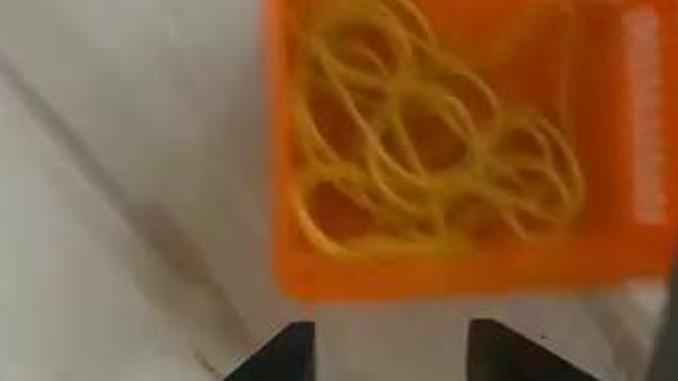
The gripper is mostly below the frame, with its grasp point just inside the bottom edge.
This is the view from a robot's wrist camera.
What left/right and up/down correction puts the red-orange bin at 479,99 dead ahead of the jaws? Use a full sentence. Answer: For the TCP to aim directly at the red-orange bin at 479,99, the required in-plane correction is 37 millimeters to the right and 22 millimeters up.
